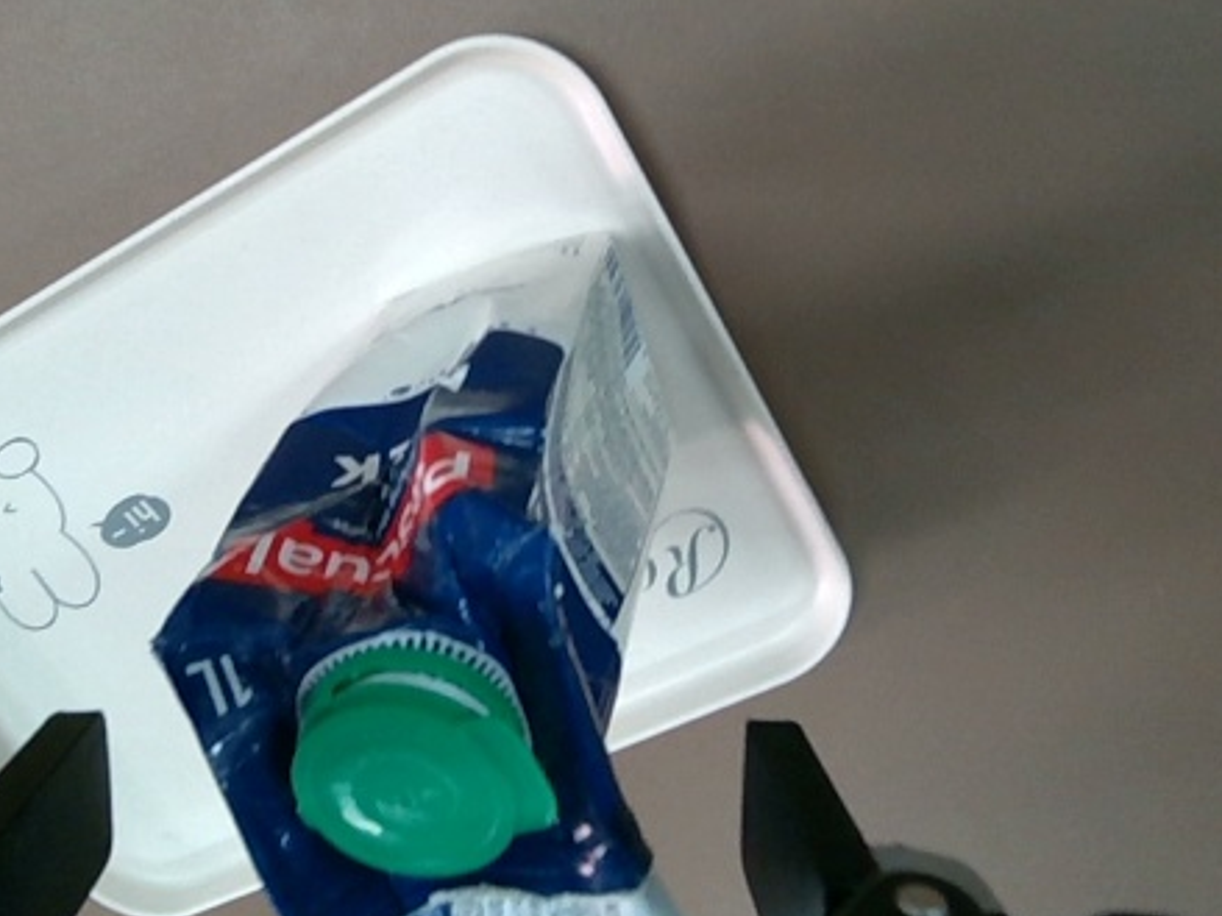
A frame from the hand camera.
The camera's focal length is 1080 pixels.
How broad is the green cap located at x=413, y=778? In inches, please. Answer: 1.2 inches
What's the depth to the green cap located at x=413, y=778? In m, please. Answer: 0.133 meters
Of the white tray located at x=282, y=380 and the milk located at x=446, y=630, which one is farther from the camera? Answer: the white tray
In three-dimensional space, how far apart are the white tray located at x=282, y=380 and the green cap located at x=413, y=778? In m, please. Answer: 0.213 meters
